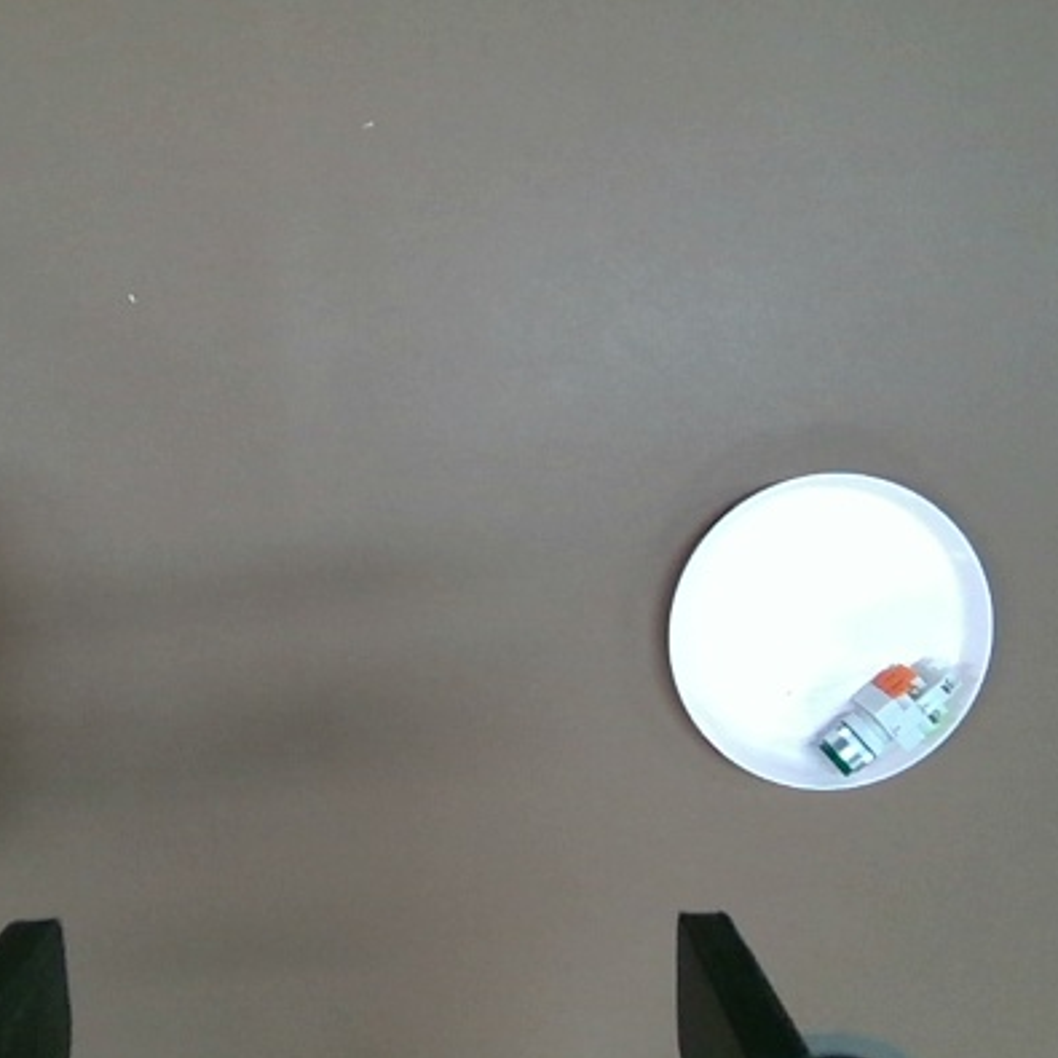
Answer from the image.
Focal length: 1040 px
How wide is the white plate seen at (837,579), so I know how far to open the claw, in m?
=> 0.187m
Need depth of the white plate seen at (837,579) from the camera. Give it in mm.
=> 601mm
